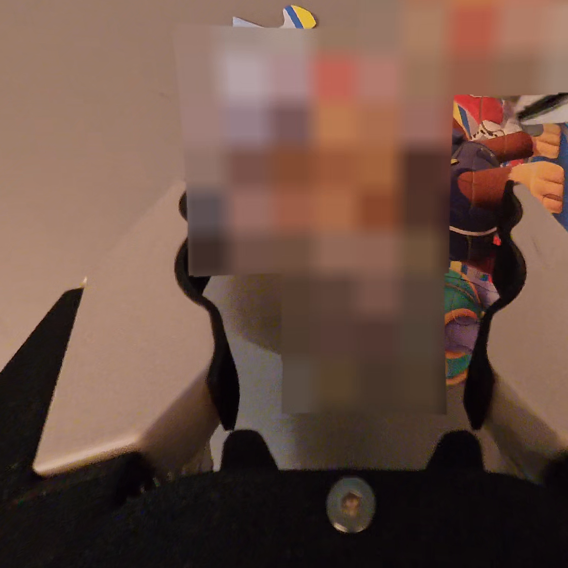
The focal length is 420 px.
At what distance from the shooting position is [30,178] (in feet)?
0.53

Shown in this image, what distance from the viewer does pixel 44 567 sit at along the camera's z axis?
5.9 cm

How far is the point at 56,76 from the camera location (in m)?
0.16

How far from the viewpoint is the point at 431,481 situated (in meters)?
0.05

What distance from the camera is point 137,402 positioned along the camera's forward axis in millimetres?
75

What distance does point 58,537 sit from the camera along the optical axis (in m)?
0.06

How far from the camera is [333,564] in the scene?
0.05 m

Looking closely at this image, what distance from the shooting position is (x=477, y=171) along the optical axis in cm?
17.0
